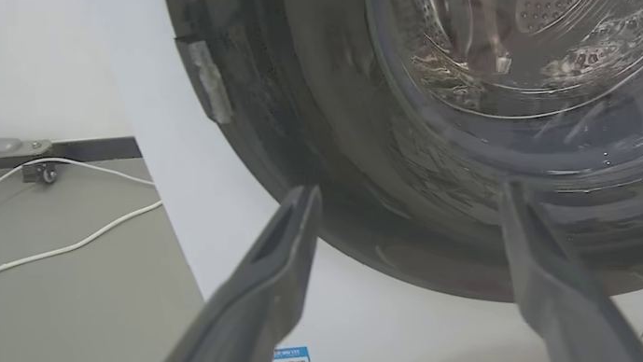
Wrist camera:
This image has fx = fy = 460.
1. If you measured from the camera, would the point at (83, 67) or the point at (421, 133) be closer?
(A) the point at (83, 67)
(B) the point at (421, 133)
B
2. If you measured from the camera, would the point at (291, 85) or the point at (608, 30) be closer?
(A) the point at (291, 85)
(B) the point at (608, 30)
A
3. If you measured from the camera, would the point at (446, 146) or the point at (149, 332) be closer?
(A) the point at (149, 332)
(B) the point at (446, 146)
B
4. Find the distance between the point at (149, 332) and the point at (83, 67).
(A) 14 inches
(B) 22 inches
B
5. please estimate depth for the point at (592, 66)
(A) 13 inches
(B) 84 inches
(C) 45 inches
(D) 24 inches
A
